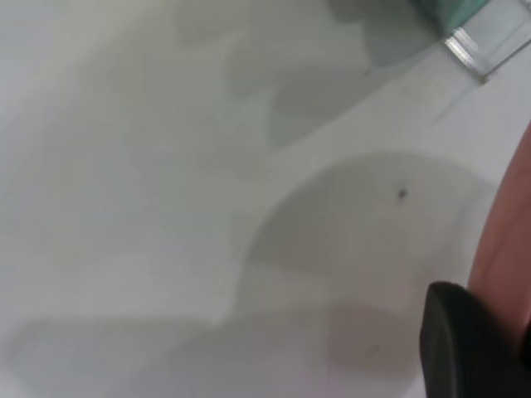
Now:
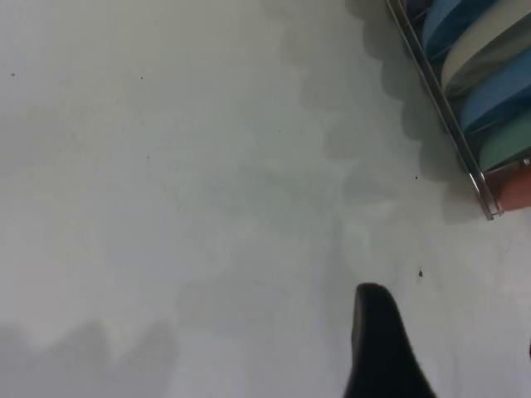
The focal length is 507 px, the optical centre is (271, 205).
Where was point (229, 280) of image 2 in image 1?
[149, 304]
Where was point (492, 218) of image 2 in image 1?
[483, 79]
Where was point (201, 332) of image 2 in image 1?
[131, 380]
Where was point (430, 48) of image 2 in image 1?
out of view
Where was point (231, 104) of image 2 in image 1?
[84, 88]
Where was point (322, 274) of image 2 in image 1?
[270, 246]
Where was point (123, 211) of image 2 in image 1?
out of view
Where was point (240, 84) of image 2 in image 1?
[87, 57]
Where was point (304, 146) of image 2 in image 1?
[200, 98]
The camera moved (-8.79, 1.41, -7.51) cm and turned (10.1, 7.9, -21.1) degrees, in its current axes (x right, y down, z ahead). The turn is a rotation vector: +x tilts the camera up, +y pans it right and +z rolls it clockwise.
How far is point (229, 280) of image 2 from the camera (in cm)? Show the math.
In image 1: (149, 304)
Lens distortion: small
With the camera's turn undone = (149, 304) rotated by (-10.1, -7.9, 21.1) degrees = (18, 336)
Shift in x = 18 - 229 = -211 px
Pixels from centre = 18 - 271 = -253 px
Depth = (focal length * move right - pixels from centre * move ahead) / shift = (507 * (-8.79) - (-253) * (-7.51)) / (-211) = (-4456.53 - 1900.03) / (-211) = -6356.56 / (-211) = 30.1 cm
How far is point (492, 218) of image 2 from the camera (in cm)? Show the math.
In image 1: (483, 79)
Lens distortion: small
With the camera's turn undone = (483, 79) rotated by (-10.1, -7.9, 21.1) degrees = (417, 239)
Shift in x = 417 - 492 = -75 px
Pixels from centre = 417 - 271 = 146 px
Depth = (focal length * move right - pixels from centre * move ahead) / shift = (507 * (-8.79) - 146 * (-7.51)) / (-75) = (-4456.53 - (-1096.46)) / (-75) = -3360.07 / (-75) = 44.8 cm
